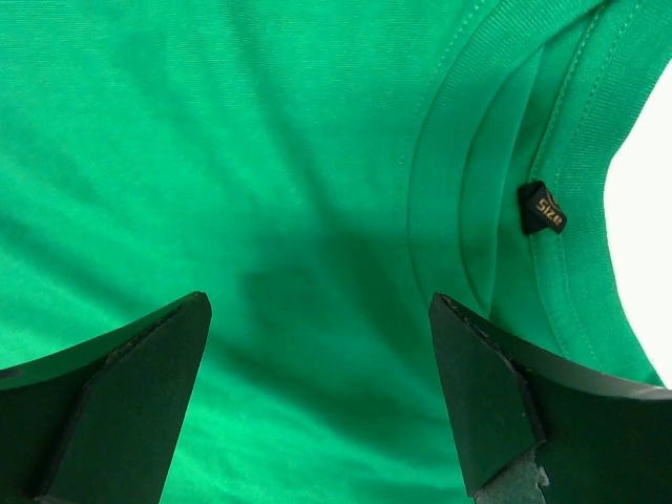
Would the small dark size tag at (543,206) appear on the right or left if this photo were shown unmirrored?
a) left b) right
b
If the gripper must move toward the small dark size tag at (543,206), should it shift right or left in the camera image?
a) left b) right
b
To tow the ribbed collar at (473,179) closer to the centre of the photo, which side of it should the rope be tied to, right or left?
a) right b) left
b
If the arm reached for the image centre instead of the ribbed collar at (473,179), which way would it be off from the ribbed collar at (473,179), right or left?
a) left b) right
a
